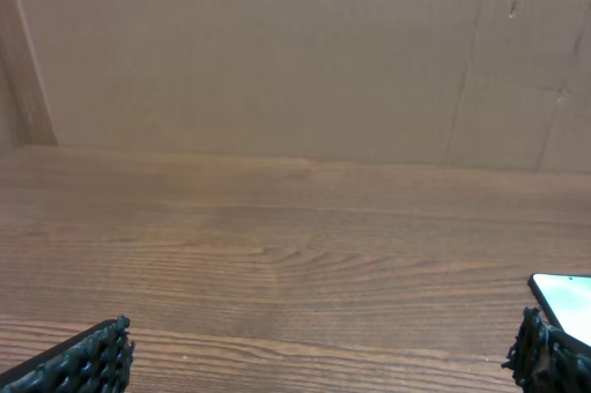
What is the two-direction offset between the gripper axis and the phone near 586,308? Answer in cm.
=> Shift 24.1 cm right and 14.9 cm down.
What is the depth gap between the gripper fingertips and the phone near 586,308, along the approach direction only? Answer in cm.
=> Looks like 18.4 cm.
